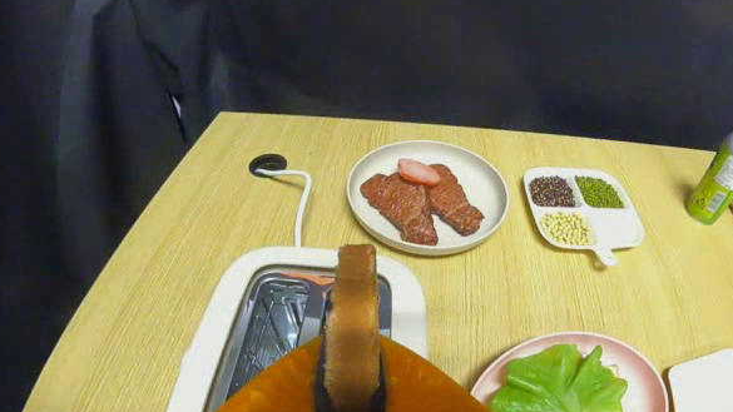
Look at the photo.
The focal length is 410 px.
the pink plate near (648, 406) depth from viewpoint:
277 mm.
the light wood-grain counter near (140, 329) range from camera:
364 mm.
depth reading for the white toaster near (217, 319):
211 mm.
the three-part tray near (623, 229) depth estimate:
472 mm.
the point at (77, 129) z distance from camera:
644 mm.
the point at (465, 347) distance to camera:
369 mm.
